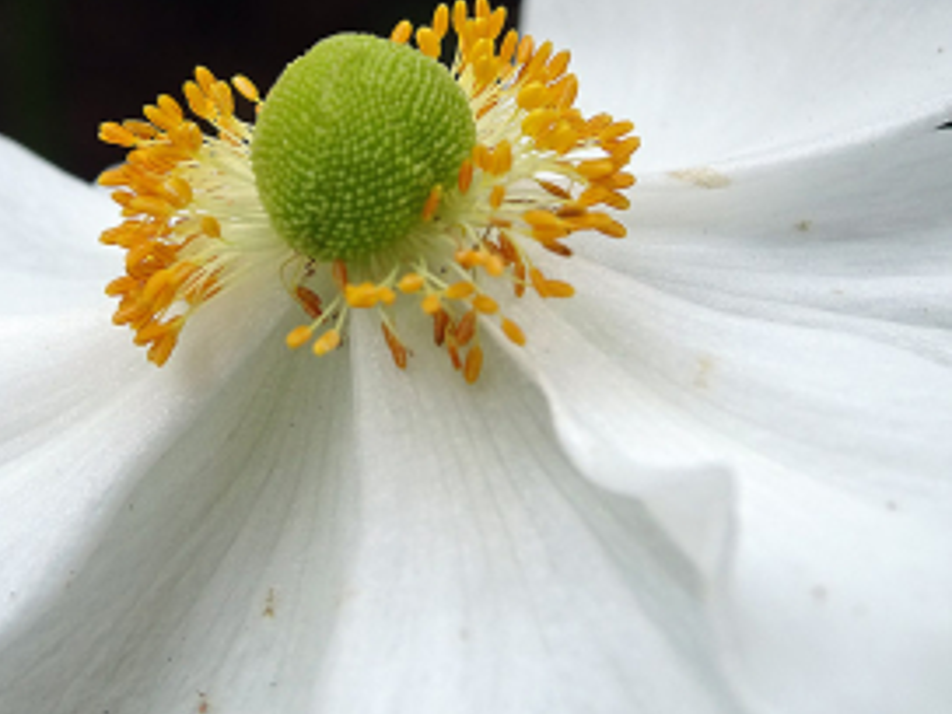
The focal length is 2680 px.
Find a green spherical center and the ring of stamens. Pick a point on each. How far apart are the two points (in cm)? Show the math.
Green spherical center: pixel (358, 145), depth ≈ 8.6 cm
Ring of stamens: pixel (435, 257), depth ≈ 8.7 cm
Difference in the image plane ≈ 0.4 cm
Depth difference = 8.7 - 8.6 = 0.1 cm
Straight-line distance = √(difference in the image plane² + depth difference²) = √(0.4² + 0.1²) = 0.4 cm
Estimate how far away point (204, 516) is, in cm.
8.5
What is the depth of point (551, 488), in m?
0.081
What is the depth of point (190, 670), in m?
0.082
